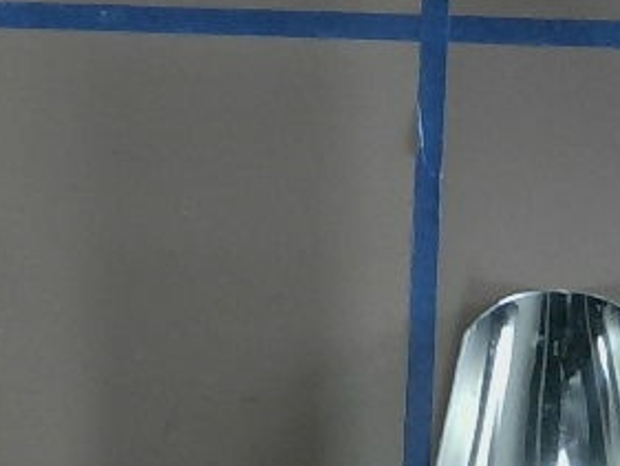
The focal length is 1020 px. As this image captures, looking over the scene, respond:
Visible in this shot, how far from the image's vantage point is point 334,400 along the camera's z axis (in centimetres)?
38.0

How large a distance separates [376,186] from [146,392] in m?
0.114

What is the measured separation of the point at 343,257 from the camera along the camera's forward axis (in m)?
0.377

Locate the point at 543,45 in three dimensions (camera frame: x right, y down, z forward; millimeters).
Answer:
(85, -68, 362)

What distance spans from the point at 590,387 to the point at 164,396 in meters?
0.155

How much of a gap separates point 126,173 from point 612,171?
0.179 meters

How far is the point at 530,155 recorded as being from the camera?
1.197 feet

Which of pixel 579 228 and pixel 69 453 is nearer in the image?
pixel 579 228

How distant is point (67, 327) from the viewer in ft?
1.294

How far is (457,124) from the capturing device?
1.209 ft

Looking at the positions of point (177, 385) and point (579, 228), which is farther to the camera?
point (177, 385)

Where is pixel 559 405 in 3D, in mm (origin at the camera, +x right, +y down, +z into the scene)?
(86, 60, 350)

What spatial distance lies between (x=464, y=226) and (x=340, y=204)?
4.6 centimetres

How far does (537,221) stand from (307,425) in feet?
0.369

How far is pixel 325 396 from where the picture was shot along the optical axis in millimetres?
380

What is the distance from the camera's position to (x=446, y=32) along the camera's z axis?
36.8 centimetres

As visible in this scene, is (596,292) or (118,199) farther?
(118,199)

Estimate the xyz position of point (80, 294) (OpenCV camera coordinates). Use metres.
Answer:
(-0.084, 0.022, 0.393)

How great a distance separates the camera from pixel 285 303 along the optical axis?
381 mm

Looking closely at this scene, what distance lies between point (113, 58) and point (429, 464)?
0.190 meters

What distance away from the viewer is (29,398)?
0.398 meters
